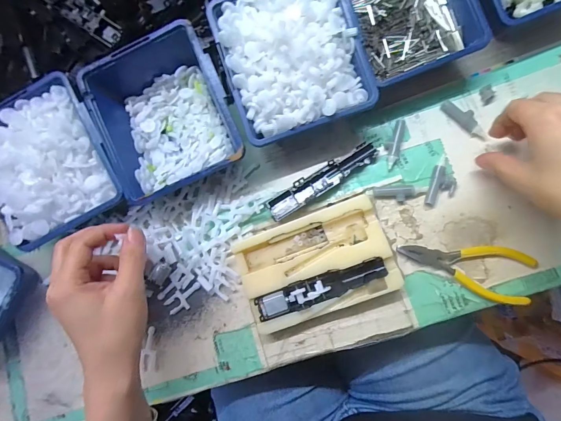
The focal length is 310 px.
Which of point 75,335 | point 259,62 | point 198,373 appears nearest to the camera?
point 75,335

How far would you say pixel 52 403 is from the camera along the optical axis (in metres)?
0.323

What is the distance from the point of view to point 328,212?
28.9 centimetres

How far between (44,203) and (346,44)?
31.0cm

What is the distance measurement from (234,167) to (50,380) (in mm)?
299

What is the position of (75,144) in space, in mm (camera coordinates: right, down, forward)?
(-194, -62, 293)

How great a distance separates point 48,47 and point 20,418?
0.402 metres

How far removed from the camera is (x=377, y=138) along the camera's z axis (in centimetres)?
31.1

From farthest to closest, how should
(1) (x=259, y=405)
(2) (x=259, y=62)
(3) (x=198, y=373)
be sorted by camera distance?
(1) (x=259, y=405) → (3) (x=198, y=373) → (2) (x=259, y=62)

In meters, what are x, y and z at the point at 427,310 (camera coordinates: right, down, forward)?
(0.134, 0.091, 0.284)

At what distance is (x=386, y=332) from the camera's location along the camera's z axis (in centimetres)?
28.8

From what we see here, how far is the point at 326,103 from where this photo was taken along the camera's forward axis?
0.269m

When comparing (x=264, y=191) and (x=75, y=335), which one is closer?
(x=75, y=335)

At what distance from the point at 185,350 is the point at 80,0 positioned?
39.4cm

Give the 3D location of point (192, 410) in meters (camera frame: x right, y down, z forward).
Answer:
(-0.166, 0.378, 0.585)

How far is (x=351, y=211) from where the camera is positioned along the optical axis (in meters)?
0.287

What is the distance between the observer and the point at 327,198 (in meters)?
0.309

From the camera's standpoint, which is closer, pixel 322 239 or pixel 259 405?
pixel 322 239

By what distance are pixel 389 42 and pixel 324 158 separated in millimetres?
131

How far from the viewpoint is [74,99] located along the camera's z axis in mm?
300

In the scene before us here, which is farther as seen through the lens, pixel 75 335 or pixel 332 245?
pixel 332 245

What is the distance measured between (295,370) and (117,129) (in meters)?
0.326

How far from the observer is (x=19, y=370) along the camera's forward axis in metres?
0.336
